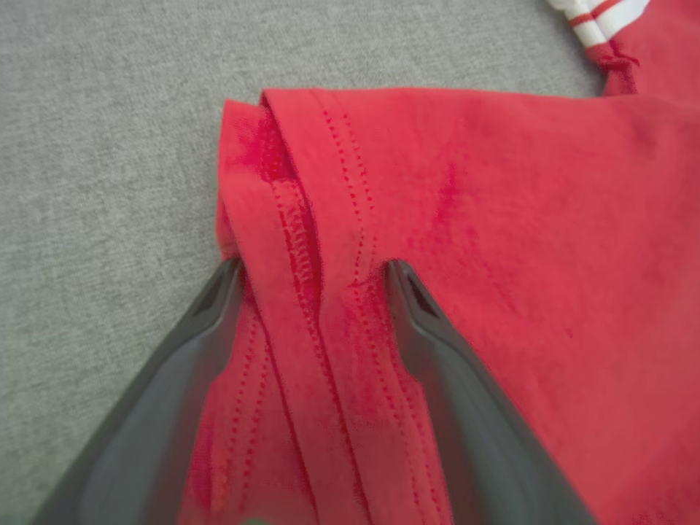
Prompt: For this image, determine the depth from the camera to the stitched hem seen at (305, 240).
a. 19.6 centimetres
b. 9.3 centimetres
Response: b

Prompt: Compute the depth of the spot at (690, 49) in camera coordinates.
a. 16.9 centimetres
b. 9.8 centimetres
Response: a

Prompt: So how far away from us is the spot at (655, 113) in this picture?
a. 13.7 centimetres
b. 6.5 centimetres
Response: a

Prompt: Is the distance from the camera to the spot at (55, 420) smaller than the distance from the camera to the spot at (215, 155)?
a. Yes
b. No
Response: a

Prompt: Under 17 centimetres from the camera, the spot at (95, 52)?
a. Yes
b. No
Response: a

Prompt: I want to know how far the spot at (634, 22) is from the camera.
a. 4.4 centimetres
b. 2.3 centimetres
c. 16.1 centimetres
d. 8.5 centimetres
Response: c

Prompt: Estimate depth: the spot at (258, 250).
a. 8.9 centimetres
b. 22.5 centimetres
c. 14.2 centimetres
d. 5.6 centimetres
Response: a

